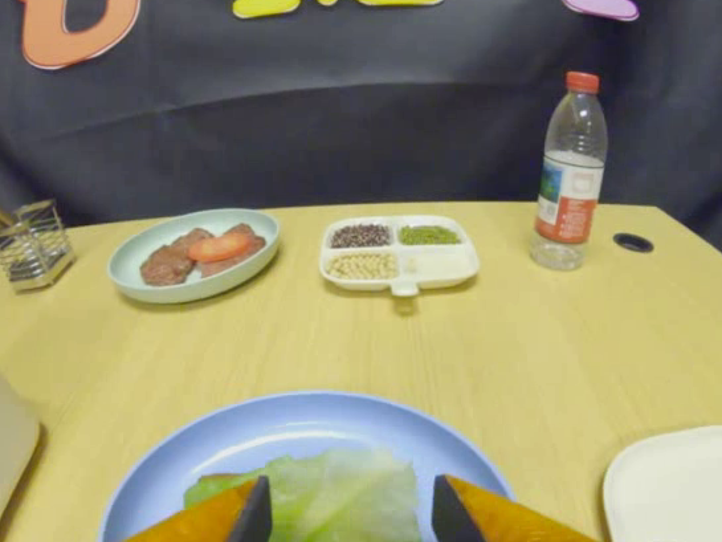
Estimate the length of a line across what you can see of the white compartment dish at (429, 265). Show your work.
True size ≈ 16.9 cm
Edge pixels: (319, 255), (477, 255)
Size in the image = 477 - 319 = 158 px
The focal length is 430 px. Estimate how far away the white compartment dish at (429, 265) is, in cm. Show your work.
Distance from the camera = focal length · true size / size in the image = 430 · 16.9 / 158 = 46.0 cm
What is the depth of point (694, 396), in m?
0.247
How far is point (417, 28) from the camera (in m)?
0.569
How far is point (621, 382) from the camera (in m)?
0.275
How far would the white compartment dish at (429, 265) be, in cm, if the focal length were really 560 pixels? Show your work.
Distance from the camera = focal length · true size / size in the image = 560 · 16.9 / 158 = 59.9 cm
